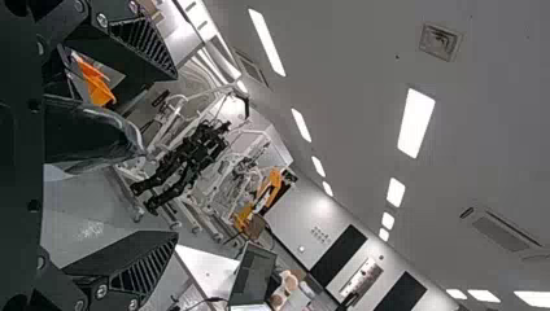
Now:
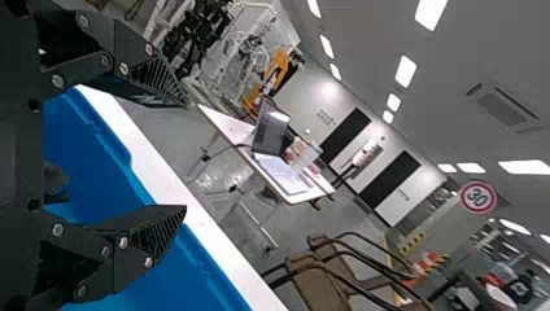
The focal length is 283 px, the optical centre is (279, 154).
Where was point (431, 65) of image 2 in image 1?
[420, 188]
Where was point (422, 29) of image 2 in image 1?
[405, 156]
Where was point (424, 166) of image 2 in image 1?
[431, 291]
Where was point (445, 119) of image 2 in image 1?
[443, 241]
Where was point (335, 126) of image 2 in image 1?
[330, 243]
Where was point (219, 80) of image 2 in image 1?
[212, 198]
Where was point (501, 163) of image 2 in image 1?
[517, 293]
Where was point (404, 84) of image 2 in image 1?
[395, 204]
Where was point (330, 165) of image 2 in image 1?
[326, 288]
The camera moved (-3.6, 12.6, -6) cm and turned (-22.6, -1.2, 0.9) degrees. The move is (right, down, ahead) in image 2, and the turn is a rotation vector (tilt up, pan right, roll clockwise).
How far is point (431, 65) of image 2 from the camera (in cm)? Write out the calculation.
In image 1: (420, 188)
Lens distortion: small
Without the rotation = (420, 188) rotated by (22.6, 1.2, -0.9) degrees = (432, 72)
Shift in y = 72 - 65 = 7 px, too small to triangulate
Depth by eye ≈ 407.9 cm
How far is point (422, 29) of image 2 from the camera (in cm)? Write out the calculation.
In image 1: (405, 156)
Lens distortion: small
Without the rotation = (405, 156) rotated by (22.6, 1.2, -0.9) degrees = (422, 36)
Shift in y = 36 - 29 = 7 px, too small to triangulate
Depth by eye ≈ 352.7 cm
